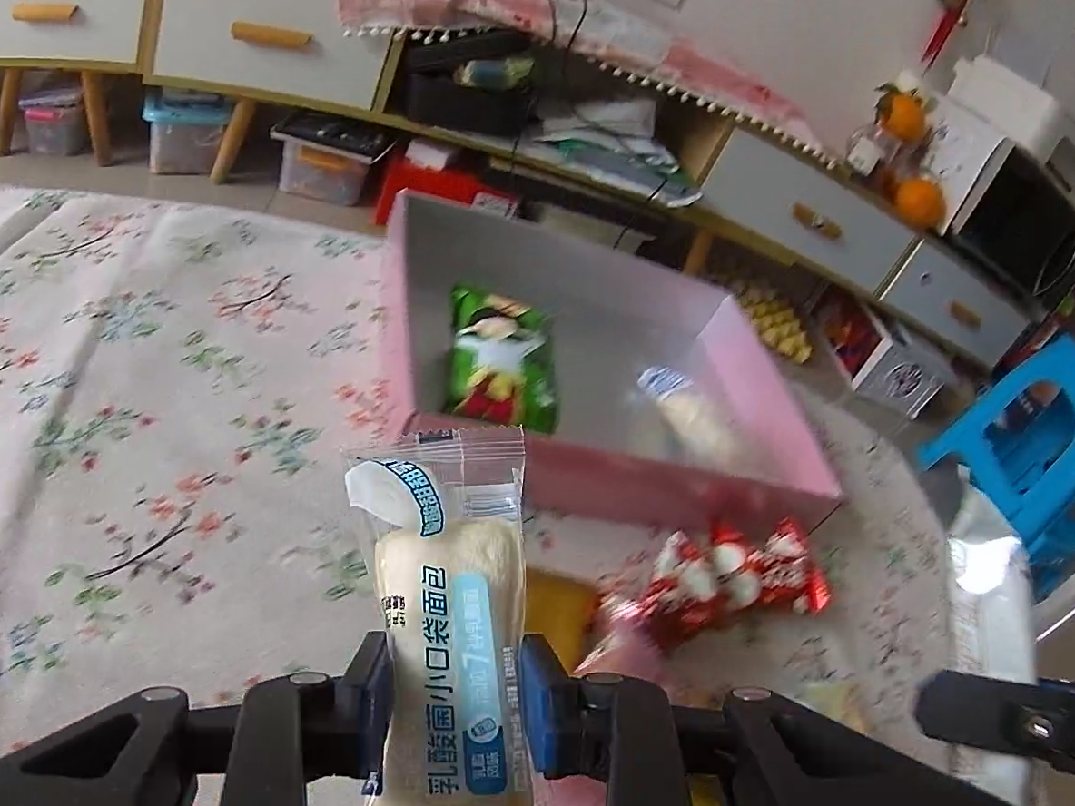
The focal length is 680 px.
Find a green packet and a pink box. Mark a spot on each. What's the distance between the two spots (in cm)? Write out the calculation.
Green packet: pixel (500, 358), depth ≈ 29.4 cm
Pink box: pixel (686, 481), depth ≈ 30.0 cm
Difference in the image plane ≈ 10.2 cm
Depth difference = 30.0 - 29.4 = 0.6 cm
Total distance = √(difference in the image plane² + depth difference²) = √(10.2² + 0.6²) = 10.2 cm
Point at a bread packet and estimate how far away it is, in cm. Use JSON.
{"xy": [448, 631], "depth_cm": 14.3}
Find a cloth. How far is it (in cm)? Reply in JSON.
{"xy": [7, 422], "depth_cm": 24.1}
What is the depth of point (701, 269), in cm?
115.7
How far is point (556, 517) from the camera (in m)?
0.31
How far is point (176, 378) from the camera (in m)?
0.29
